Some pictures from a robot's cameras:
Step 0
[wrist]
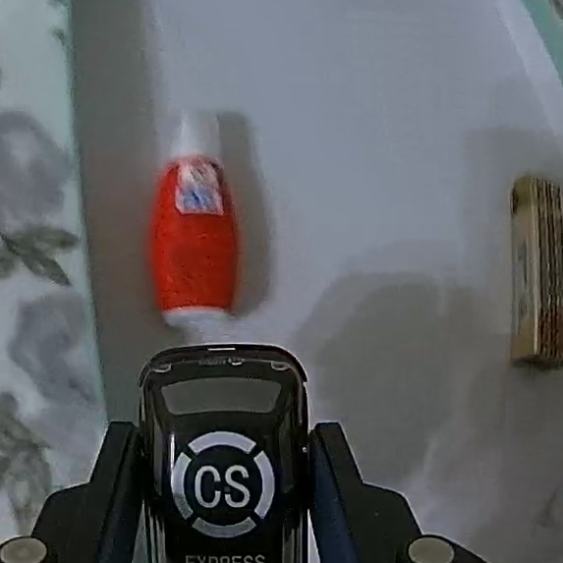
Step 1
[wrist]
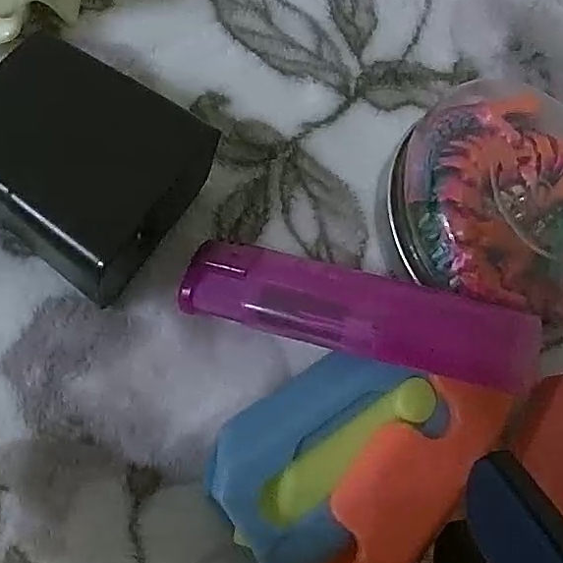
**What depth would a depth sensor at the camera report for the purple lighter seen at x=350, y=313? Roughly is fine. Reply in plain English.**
Looking through the camera, the purple lighter seen at x=350, y=313 is about 5 inches away.

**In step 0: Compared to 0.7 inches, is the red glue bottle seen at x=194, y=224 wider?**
Yes.

